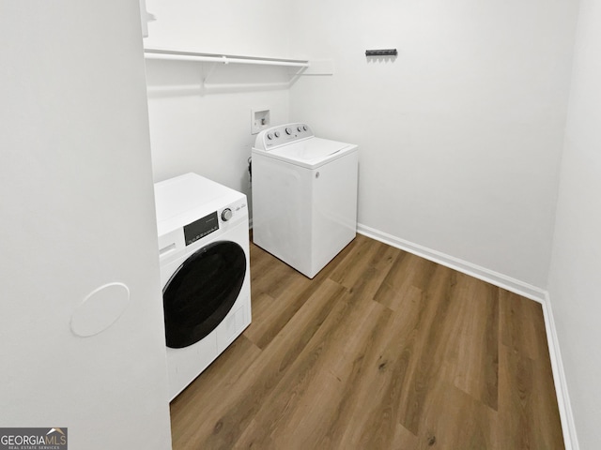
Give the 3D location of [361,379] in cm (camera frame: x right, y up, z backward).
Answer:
(28, -71, -146)

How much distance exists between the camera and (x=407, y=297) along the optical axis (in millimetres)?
1993

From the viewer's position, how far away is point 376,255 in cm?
244

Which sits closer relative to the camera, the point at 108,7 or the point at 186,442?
the point at 108,7

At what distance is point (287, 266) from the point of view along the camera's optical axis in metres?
2.30

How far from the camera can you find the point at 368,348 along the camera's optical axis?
1630 mm

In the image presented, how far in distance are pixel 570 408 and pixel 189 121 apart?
2394 millimetres

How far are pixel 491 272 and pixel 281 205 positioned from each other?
1484mm

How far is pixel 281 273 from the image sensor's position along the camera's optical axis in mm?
2225

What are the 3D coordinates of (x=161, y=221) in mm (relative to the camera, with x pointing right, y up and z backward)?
(-548, 13, -1261)

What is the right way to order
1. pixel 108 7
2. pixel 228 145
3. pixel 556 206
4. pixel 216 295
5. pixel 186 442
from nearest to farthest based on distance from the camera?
pixel 108 7
pixel 186 442
pixel 216 295
pixel 556 206
pixel 228 145

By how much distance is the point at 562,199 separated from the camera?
1658mm

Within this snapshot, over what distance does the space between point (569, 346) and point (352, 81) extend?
2.05 meters

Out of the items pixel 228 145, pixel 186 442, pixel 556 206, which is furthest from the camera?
pixel 228 145

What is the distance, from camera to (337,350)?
162 cm

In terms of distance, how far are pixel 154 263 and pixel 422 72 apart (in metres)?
2.05

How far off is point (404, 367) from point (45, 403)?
1.39 m

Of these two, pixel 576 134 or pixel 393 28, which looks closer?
pixel 576 134

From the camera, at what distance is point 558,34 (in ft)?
5.28

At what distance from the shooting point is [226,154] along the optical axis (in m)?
2.37

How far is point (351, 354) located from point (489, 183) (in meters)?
1.36

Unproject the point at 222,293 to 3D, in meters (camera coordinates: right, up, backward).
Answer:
(-0.36, -0.32, -1.48)
